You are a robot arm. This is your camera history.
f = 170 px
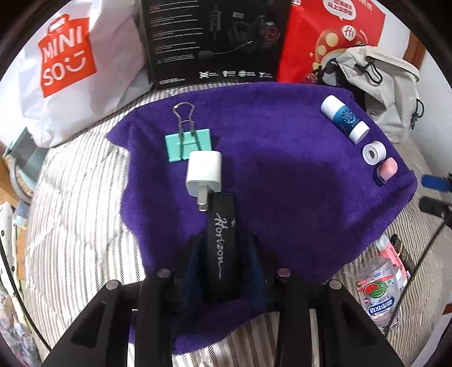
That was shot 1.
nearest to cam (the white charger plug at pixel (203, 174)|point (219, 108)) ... the white charger plug at pixel (203, 174)
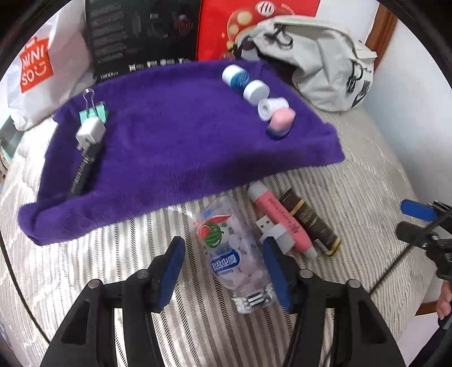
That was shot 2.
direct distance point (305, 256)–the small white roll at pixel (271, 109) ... 17 centimetres
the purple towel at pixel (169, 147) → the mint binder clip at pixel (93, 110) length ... 13 centimetres
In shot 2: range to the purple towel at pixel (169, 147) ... 17 centimetres
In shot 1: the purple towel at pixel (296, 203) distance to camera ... 15 centimetres
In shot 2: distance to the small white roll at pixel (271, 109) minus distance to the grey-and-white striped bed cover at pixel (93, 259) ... 7 centimetres
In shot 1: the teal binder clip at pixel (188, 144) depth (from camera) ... 15 centimetres
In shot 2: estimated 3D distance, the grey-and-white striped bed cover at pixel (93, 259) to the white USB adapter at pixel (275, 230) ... 16 centimetres
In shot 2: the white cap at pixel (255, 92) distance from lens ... 20 centimetres
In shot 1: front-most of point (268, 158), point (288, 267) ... point (288, 267)
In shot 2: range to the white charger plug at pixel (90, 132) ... 14 centimetres
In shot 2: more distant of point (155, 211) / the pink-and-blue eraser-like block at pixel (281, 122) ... the pink-and-blue eraser-like block at pixel (281, 122)
